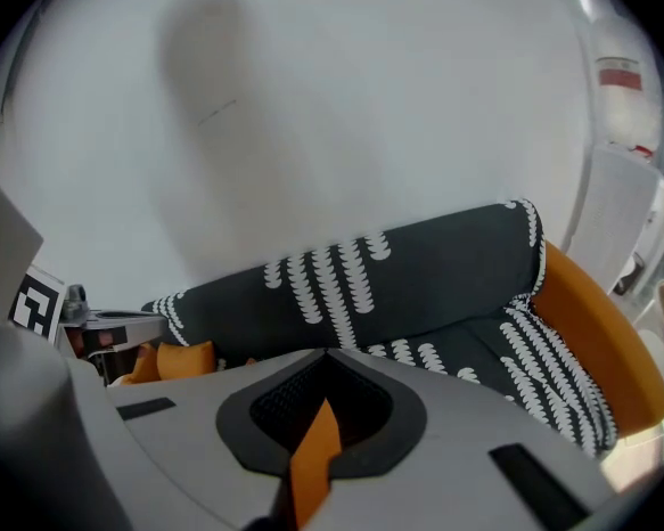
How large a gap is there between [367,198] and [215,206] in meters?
0.338

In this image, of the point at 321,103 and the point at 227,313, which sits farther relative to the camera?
the point at 227,313

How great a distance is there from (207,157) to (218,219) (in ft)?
0.461

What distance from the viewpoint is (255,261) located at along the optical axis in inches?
16.73

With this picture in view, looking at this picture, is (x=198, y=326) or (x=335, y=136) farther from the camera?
(x=198, y=326)

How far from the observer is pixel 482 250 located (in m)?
0.326

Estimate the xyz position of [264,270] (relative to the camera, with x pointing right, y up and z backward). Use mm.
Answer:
(-166, -13, -408)

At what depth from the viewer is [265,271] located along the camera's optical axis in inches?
15.95

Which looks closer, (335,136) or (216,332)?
(335,136)

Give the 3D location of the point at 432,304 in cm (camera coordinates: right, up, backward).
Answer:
(24.6, -9.7, -38.3)

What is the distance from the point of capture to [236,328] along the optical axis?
0.454m

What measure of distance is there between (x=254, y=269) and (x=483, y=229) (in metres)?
0.570

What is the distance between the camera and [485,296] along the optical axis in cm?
36.4

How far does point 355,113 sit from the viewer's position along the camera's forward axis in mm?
239

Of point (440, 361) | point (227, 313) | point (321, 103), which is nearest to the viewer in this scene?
point (321, 103)

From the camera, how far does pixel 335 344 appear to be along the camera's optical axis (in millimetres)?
456

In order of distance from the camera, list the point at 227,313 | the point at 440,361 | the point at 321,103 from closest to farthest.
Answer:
the point at 321,103
the point at 440,361
the point at 227,313

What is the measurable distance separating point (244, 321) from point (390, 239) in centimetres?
43.8

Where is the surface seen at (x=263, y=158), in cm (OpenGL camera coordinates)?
(-13.1, 20.4, -28.4)

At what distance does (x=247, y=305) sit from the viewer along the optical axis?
0.422 metres

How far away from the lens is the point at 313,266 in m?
0.380

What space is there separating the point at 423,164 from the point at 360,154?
0.427 ft

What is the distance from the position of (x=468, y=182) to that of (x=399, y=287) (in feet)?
0.952
